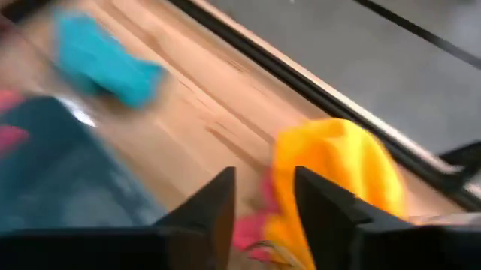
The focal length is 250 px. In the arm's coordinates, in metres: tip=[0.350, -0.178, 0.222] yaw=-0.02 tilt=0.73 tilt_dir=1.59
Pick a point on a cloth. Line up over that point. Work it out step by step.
Cloth: pixel (328, 145)
Where the gripper would land: (257, 211)
Offset right in the picture ≈ 0.075 m
Offset up in the picture ≈ 0.063 m
Picture right, in the arm's axes = (cos(yaw), sin(yaw)) = (cos(-0.02), sin(-0.02)) = (1.000, -0.020)
Picture up, in the arm's axes = (-sin(yaw), cos(yaw)) = (0.020, 1.000)
Move = offset right × picture right + offset up × picture up = 0.075 × (1.000, -0.020) + 0.063 × (0.020, 1.000) = (0.076, 0.061) m
New position = tip + move = (0.350, -0.178) + (0.076, 0.061) = (0.426, -0.117) m
Length of the move = √(0.076² + 0.061²) = 0.097 m
Lined up before moving (within 0.02 m)? 0.097 ≥ 0.02, so no
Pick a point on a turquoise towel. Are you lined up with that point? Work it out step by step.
Turquoise towel: pixel (99, 67)
Where the gripper would land: (257, 211)
Offset right in the picture ≈ -0.241 m
Offset up in the picture ≈ 0.210 m
Picture right, in the arm's axes = (cos(yaw), sin(yaw)) = (cos(-0.02), sin(-0.02)) = (1.000, -0.020)
Picture up, in the arm's axes = (-sin(yaw), cos(yaw)) = (0.020, 1.000)
Move = offset right × picture right + offset up × picture up = -0.241 × (1.000, -0.020) + 0.210 × (0.020, 1.000) = (-0.237, 0.215) m
New position = tip + move = (0.350, -0.178) + (-0.237, 0.215) = (0.113, 0.037) m
Length of the move = √((-0.237)² + 0.215²) = 0.320 m
Lined up (within 0.02 m)? 0.320 ≥ 0.02, so no
